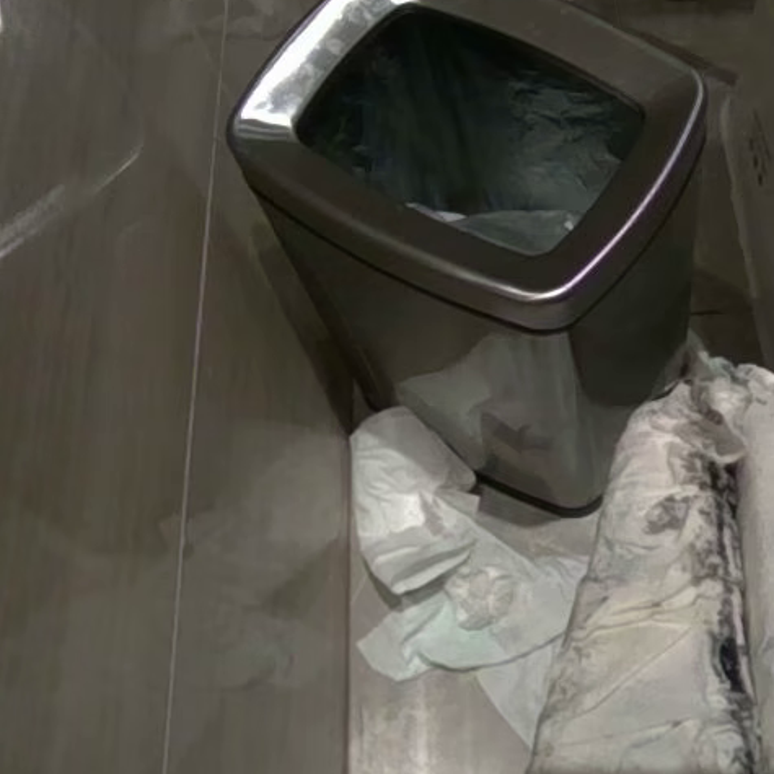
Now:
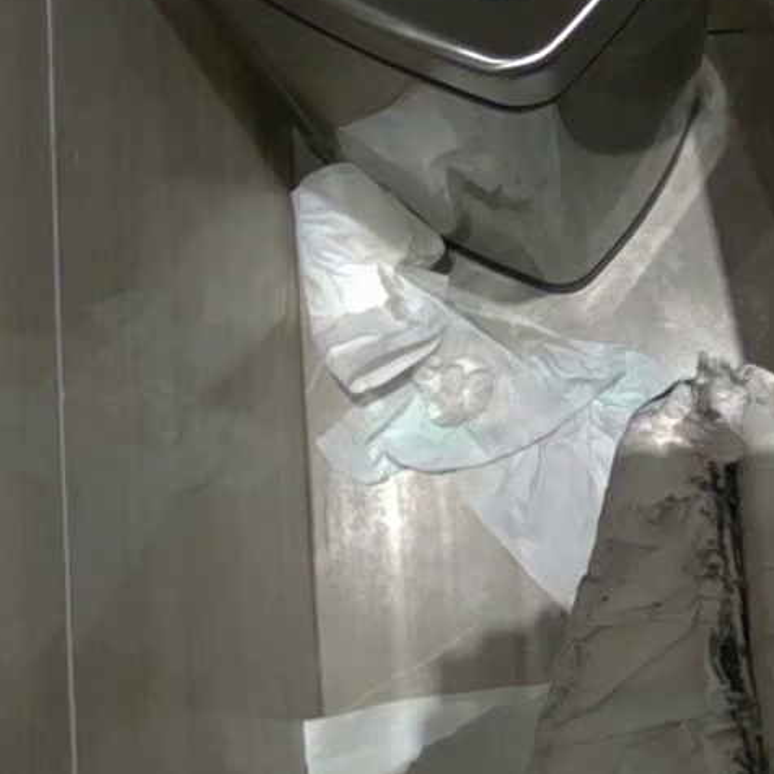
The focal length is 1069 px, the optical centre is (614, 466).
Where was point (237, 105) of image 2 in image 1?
[315, 362]
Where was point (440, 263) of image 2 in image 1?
[472, 489]
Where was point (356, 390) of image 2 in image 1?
[396, 592]
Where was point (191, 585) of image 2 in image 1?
[253, 731]
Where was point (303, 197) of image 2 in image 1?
[361, 437]
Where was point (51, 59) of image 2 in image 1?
[199, 302]
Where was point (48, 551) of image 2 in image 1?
[158, 658]
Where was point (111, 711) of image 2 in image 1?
out of view
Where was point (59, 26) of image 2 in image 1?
[206, 282]
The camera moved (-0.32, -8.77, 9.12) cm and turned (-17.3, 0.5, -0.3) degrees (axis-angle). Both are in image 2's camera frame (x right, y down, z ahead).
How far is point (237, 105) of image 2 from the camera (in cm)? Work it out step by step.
Same point in image 1: (315, 362)
Lens distortion: small
Without the rotation = (315, 362) rotated by (17.3, -0.5, 0.3) degrees = (282, 13)
Parallax in y = 13 - 105 = -92 px
Pixels from centre = 13 - 466 = -453 px
Depth = (focal length * move down - pixels from centre * move ahead) / parallax = (1069 * (-8.77) - (-453) * 9.12) / (-92) = (-9375.13 - (-4131.36)) / (-92) = -5243.77 / (-92) = 57.0 cm
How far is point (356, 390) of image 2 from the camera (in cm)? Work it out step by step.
Same point in image 1: (396, 592)
Lens distortion: small
Without the rotation = (396, 592) rotated by (17.3, -0.5, 0.3) degrees = (384, 265)
Parallax in y = 265 - 390 = -125 px
Pixels from centre = 265 - 466 = -201 px
Depth = (focal length * move down - pixels from centre * move ahead) / parallax = (1069 * (-8.77) - (-201) * 9.12) / (-125) = (-9375.13 - (-1833.12)) / (-125) = -7542.01 / (-125) = 60.3 cm
